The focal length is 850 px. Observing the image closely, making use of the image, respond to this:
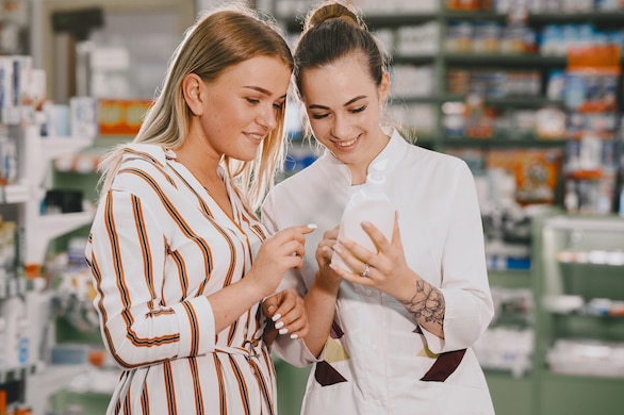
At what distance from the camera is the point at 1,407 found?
391 cm

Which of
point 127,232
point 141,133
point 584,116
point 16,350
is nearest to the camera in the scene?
point 127,232

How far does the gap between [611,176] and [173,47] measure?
4.85m

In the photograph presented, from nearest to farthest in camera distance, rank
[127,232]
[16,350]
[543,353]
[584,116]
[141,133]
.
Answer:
1. [127,232]
2. [141,133]
3. [16,350]
4. [543,353]
5. [584,116]

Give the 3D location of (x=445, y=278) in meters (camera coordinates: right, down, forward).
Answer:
(0.30, 0.16, 1.89)

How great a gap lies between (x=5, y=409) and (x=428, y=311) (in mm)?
2832

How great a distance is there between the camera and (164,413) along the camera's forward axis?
175 cm

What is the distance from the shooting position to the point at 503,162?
6.60 meters

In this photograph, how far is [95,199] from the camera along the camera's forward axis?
5356mm

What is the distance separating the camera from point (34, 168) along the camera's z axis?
13.4 feet

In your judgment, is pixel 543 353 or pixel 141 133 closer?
pixel 141 133

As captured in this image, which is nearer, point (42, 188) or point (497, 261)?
point (42, 188)

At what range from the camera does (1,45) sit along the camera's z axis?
8984mm

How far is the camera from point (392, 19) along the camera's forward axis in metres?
7.00

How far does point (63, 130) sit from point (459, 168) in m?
3.55

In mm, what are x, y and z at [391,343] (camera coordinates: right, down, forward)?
(179, 306, 1915)

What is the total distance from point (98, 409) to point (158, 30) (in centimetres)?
509

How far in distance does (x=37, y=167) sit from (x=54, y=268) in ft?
2.93

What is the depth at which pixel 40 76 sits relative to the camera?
410cm

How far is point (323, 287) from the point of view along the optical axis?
74.9 inches

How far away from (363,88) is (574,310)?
11.8 feet

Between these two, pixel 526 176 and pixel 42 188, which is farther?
pixel 526 176

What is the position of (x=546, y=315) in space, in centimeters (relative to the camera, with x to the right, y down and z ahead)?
(138, 64, 501)
